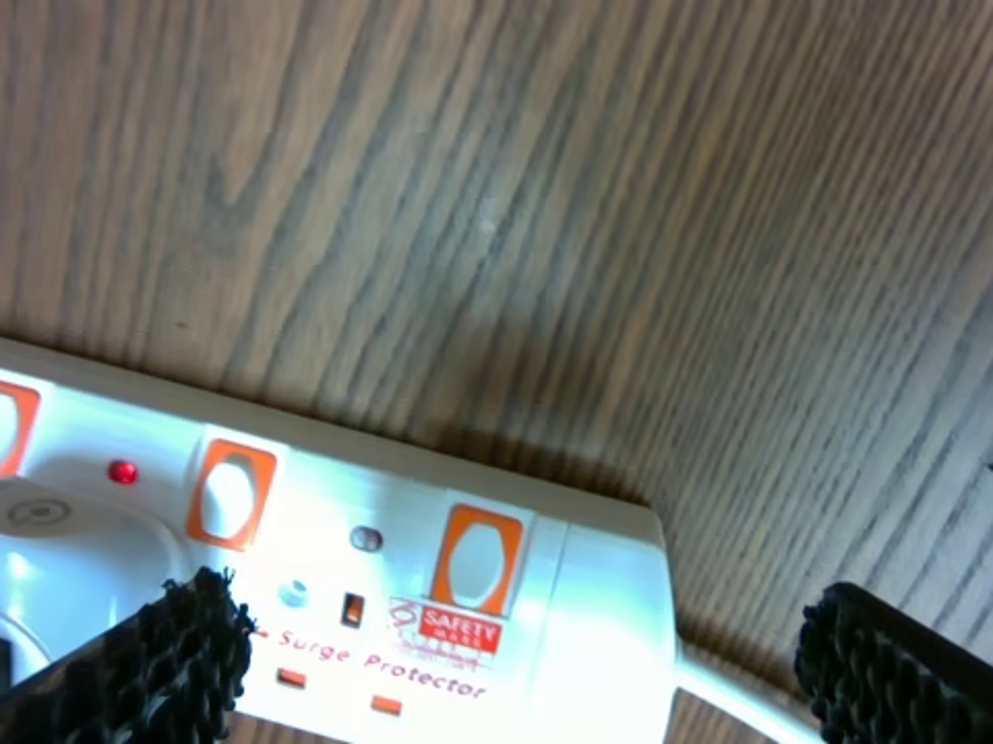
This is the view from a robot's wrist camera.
Prompt: Looking down from my wrist, is the small red light located at x=121, y=468 off to my left? Yes or no?
Response: yes

Prompt: Advance the TCP 10 centimetres along its approach direction: would it remain short of the small red light located at x=121, y=468? Yes or no?
Response: no

